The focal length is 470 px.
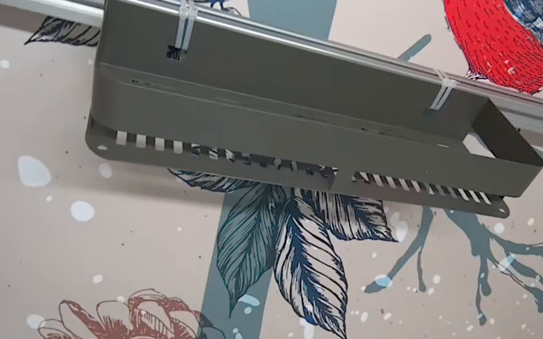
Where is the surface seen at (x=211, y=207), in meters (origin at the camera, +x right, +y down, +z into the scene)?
(-0.069, 0.044, 0.558)

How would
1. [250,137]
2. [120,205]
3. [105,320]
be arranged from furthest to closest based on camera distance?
[105,320] > [120,205] > [250,137]

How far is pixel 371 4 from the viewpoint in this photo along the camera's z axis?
0.519 meters

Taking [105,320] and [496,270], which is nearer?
[105,320]

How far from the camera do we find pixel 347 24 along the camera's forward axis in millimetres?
520

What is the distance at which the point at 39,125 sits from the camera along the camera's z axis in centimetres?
47.9

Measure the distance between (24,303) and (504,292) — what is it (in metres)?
0.678

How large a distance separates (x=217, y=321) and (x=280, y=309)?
8.6 cm

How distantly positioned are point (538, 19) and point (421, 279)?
13.84 inches

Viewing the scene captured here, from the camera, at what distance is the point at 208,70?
1.491 feet

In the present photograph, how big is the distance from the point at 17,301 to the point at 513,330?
740 millimetres

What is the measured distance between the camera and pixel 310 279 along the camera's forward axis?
63.0 centimetres

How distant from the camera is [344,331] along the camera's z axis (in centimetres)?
67.6

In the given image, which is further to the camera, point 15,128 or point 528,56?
point 528,56

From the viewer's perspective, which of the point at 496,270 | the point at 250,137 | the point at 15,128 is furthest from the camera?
the point at 496,270

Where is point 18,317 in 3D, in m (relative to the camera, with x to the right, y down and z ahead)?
(-0.289, 0.160, 0.540)

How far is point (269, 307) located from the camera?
628 millimetres

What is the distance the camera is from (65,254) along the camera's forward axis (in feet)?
1.743

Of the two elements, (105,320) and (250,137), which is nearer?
(250,137)

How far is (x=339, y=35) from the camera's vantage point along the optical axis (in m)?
0.522

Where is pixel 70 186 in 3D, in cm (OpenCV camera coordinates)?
(-21.2, 1.9, 50.8)

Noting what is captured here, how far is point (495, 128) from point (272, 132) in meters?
0.282

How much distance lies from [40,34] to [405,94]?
1.185 ft
